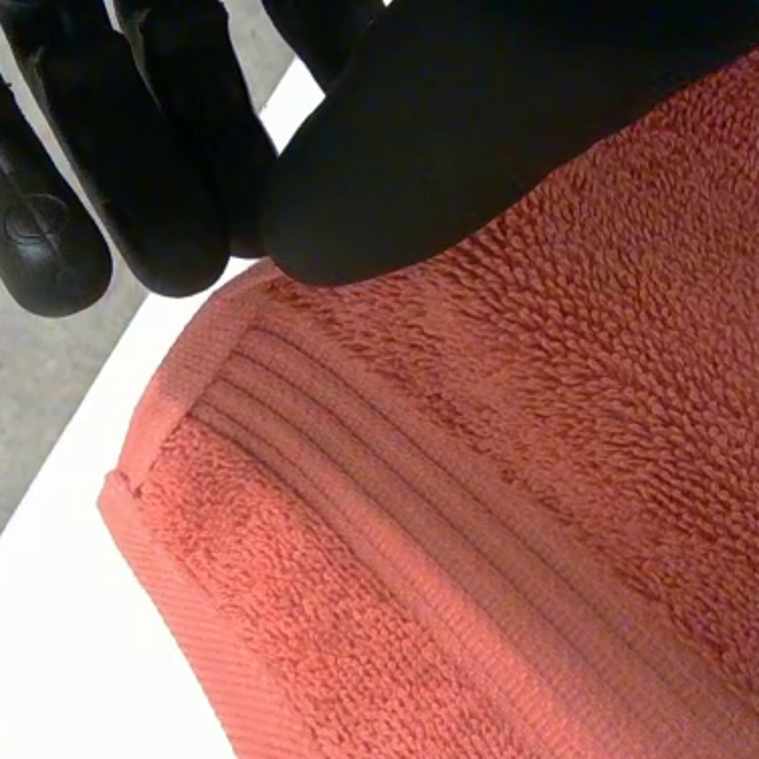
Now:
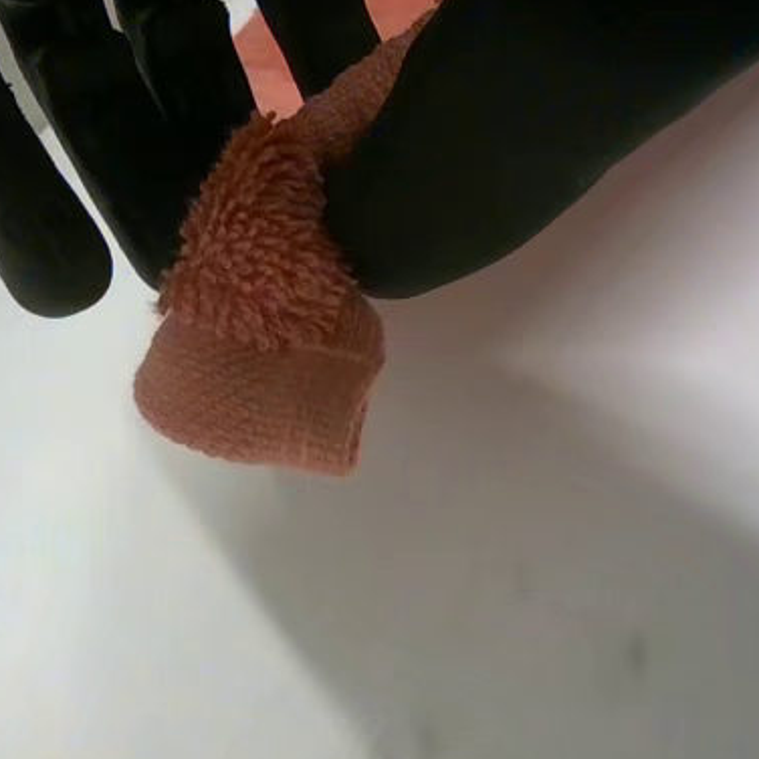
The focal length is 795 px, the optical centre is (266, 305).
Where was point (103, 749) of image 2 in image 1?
out of view
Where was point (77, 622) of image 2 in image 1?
out of view
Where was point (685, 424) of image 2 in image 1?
out of view
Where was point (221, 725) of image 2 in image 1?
out of view
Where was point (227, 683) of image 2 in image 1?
out of view
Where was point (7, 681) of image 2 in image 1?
out of view
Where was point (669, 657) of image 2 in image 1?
out of view
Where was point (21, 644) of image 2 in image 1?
out of view
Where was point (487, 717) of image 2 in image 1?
out of view
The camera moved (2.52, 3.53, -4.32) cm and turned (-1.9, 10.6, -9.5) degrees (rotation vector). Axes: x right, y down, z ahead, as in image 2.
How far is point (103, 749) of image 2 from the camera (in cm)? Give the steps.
Same point in image 1: out of view, so can't triangulate
Depth by eye ~ 18.5 cm
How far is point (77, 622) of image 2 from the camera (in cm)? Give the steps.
Same point in image 1: out of view, so can't triangulate
Depth by eye ~ 22.0 cm
